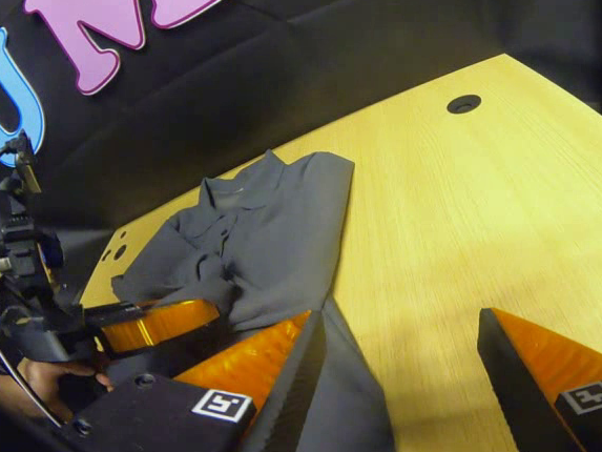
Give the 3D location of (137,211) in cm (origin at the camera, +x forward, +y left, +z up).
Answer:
(79.3, 42.4, 2.2)

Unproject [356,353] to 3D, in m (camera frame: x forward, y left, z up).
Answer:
(0.246, -0.037, -0.115)

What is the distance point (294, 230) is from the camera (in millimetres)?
382

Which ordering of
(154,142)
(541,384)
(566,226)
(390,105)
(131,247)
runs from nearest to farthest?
(541,384) → (566,226) → (390,105) → (154,142) → (131,247)

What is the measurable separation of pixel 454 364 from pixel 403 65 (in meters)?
0.511

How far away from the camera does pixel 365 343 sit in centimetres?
25.2

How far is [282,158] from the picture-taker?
23.38 inches

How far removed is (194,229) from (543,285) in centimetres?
54.2

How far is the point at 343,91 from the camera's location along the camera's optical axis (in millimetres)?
533

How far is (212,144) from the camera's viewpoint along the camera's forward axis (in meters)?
0.627

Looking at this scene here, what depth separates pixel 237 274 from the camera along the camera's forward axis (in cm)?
40.2

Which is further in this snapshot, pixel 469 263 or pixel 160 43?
pixel 160 43

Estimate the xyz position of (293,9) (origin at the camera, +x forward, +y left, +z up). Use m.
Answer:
(0.398, 0.032, 0.347)

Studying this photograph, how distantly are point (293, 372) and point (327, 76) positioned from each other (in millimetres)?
519

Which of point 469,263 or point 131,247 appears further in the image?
point 131,247

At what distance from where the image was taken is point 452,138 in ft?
1.184

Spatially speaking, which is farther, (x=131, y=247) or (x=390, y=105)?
(x=131, y=247)

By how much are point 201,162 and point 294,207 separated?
13.22 inches

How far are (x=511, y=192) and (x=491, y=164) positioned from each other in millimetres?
53

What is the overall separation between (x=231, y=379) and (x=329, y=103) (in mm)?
546

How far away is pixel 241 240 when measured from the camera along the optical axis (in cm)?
46.0

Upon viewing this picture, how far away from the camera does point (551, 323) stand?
16.7 centimetres

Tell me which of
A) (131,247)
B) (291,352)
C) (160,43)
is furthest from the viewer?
(131,247)
